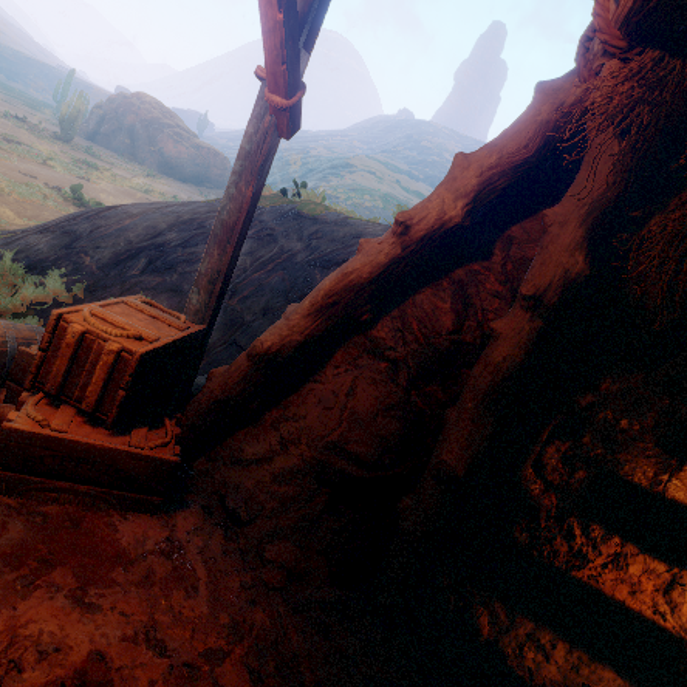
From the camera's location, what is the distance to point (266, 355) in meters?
3.84

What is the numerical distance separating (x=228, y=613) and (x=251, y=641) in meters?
0.21

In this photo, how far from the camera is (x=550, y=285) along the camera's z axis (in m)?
3.13

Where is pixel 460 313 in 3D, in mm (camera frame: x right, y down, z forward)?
(902, -248, 3723)

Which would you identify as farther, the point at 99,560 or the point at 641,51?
the point at 99,560

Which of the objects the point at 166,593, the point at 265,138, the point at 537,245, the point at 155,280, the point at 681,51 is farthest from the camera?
the point at 155,280

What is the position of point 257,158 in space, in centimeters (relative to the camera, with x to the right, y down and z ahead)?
(-69, -152, 393)

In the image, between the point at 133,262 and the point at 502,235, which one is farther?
the point at 133,262

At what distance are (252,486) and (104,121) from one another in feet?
130

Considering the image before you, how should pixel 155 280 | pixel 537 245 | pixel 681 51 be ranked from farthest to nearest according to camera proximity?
1. pixel 155 280
2. pixel 537 245
3. pixel 681 51

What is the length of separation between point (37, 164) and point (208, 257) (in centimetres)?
1730

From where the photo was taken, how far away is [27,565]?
300cm

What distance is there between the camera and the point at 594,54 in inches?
108

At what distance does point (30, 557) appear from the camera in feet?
9.97

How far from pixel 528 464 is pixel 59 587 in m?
3.17

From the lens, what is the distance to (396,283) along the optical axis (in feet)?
12.2

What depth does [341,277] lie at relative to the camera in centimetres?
366

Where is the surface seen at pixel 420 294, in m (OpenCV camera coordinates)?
(0.61, -0.40, 3.82)

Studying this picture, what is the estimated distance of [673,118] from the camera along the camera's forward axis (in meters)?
2.42

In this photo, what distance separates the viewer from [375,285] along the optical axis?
365cm

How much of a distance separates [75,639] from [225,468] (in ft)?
5.32

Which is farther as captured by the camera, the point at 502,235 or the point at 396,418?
the point at 396,418

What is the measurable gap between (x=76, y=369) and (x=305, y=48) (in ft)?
9.51
